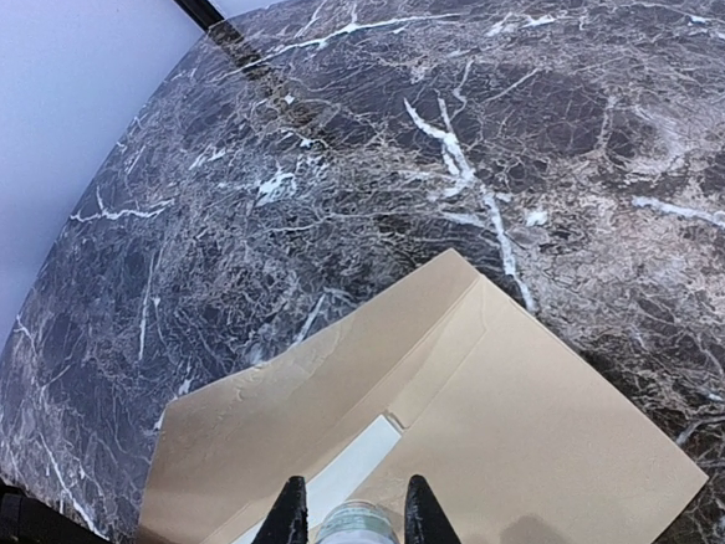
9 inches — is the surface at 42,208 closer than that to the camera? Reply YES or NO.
NO
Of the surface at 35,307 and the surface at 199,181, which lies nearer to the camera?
the surface at 199,181
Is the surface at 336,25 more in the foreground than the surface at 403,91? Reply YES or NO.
NO
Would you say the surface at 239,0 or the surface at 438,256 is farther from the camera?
the surface at 239,0
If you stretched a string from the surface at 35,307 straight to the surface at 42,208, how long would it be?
6 inches
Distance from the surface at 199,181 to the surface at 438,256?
9 inches
